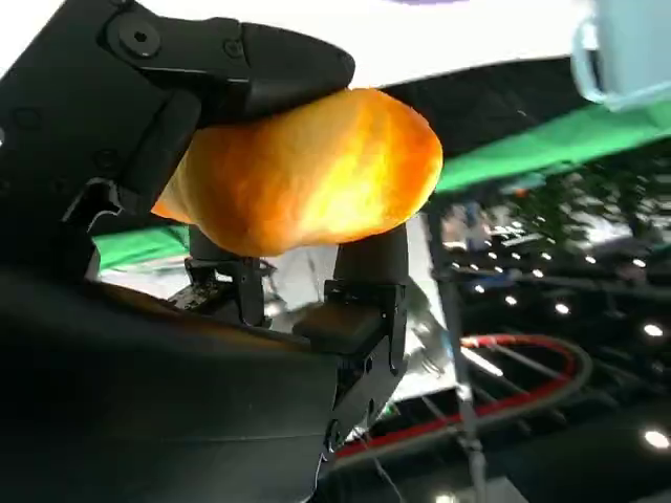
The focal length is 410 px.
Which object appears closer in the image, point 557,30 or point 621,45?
point 621,45

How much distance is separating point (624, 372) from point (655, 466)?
1386 mm

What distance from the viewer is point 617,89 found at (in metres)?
0.335

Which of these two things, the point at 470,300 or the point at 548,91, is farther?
the point at 470,300

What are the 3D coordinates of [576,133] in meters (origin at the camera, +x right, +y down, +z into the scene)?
(0.470, -0.239, 0.797)

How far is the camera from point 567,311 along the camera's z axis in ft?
16.794

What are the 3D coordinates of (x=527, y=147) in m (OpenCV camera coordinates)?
(0.375, -0.211, 0.798)

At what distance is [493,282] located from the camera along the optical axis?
5249mm

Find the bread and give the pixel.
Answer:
(305,173)

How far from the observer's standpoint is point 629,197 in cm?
345.9

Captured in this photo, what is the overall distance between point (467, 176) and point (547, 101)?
0.645 ft

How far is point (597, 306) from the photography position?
5.008 m

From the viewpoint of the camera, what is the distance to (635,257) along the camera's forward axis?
4.430 m

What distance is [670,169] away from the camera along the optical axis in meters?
3.335

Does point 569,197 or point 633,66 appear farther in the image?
point 569,197

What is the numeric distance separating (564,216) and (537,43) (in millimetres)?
3820

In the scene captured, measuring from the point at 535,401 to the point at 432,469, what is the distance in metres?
1.247

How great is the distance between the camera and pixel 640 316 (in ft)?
15.796
